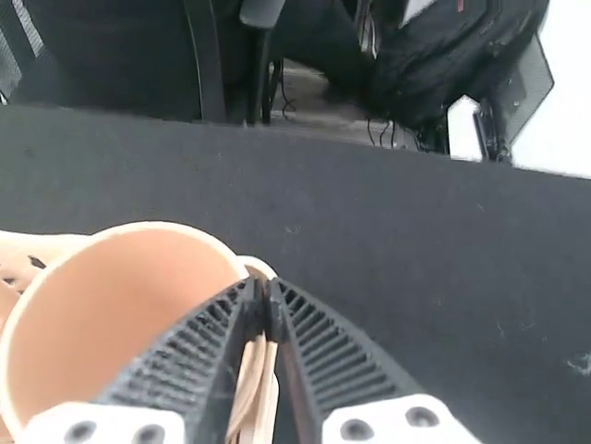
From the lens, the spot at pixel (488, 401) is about 0.275 metres away.
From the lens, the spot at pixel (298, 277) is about 0.315 metres away.
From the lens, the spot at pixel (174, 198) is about 0.345 metres away.
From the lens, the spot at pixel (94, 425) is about 0.074 metres away.
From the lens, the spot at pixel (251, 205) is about 0.344 metres away.
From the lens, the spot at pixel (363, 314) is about 0.302 metres away.
